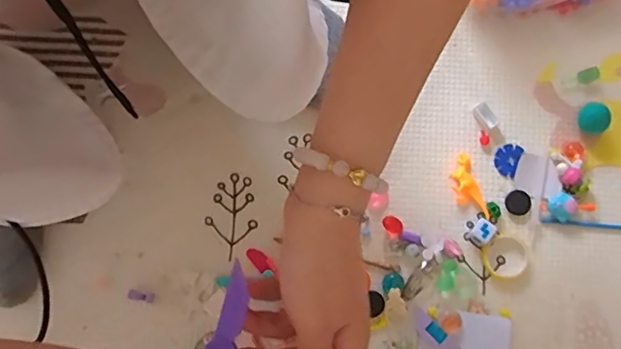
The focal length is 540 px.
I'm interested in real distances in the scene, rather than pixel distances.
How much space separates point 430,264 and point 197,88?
25.4 cm

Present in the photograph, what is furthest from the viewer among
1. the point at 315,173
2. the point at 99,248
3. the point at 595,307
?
the point at 99,248

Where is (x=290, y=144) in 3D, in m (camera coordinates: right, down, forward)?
(-0.017, -0.025, 0.469)

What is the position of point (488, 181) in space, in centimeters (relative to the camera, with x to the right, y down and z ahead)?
(15.0, 0.7, 44.6)

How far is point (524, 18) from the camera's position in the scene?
0.484m

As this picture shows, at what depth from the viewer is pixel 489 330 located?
1.338ft

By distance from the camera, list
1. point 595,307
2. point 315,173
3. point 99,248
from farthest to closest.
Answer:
1. point 99,248
2. point 595,307
3. point 315,173

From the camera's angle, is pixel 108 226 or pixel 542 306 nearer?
pixel 542 306

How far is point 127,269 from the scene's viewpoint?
448 mm

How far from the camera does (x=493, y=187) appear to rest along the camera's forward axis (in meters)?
0.444

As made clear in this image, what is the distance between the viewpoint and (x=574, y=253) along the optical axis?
42.2 cm

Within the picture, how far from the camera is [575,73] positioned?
464 mm

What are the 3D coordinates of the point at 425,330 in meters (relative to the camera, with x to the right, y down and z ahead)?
(0.091, 0.123, 0.409)

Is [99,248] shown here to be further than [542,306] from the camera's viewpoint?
Yes

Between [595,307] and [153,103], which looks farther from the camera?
[153,103]

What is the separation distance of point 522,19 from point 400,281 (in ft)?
0.855

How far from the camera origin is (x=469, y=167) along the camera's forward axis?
447mm

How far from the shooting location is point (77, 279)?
1.448ft

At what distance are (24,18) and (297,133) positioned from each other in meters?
0.283

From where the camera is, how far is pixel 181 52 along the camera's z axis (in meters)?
0.402

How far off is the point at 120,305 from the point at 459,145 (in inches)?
12.21

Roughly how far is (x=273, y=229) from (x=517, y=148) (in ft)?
0.713

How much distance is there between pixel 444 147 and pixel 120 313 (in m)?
0.300
